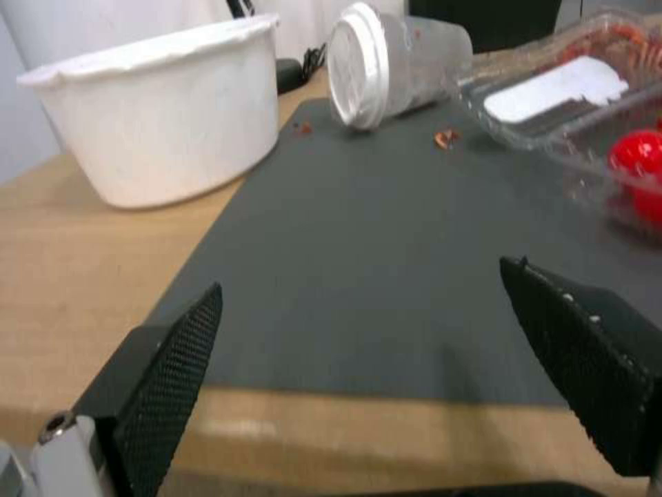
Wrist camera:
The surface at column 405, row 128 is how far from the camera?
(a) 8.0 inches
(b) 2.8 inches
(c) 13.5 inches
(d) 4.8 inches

c

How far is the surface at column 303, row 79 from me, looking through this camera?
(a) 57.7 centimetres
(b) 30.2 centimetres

a

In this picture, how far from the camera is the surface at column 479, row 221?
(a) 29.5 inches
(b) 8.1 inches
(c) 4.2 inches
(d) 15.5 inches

b

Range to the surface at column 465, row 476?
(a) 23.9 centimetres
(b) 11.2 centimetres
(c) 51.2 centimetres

b

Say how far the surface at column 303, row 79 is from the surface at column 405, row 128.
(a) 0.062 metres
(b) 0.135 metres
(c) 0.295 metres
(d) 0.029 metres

c

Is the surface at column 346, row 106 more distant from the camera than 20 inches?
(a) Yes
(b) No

b

